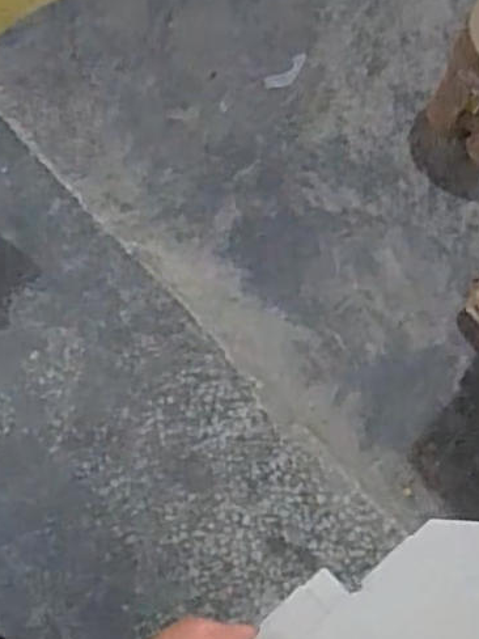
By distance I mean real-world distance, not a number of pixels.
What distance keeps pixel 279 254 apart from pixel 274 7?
2.003 ft

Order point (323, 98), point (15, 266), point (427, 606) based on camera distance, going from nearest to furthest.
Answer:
point (427, 606), point (15, 266), point (323, 98)

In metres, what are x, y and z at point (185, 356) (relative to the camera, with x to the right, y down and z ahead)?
(-0.093, 0.064, 1.326)

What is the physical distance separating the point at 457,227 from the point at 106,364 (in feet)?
2.238

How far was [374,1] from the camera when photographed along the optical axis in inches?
63.69

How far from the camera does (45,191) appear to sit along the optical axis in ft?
4.769

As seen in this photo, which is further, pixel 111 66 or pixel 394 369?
pixel 111 66

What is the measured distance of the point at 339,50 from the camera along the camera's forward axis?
156.8 cm

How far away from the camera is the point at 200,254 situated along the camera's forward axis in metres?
1.401

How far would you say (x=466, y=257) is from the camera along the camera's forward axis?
1429mm

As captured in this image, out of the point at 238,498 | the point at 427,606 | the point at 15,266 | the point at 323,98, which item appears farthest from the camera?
the point at 323,98

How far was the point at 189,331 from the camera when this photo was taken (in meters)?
1.348

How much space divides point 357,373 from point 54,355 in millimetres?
519

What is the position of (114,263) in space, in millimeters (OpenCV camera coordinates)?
(-223, -99, 1393)

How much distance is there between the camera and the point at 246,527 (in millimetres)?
1217

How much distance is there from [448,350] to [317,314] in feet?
0.767

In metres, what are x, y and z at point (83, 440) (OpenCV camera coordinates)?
(-0.256, 0.199, 1.269)

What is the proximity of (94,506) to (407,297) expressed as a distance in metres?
0.641

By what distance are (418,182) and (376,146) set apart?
11.0 centimetres

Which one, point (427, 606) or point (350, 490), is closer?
point (427, 606)

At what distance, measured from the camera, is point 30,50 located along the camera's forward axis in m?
1.584

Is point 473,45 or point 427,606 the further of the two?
point 473,45

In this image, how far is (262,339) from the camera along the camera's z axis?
4.395 ft
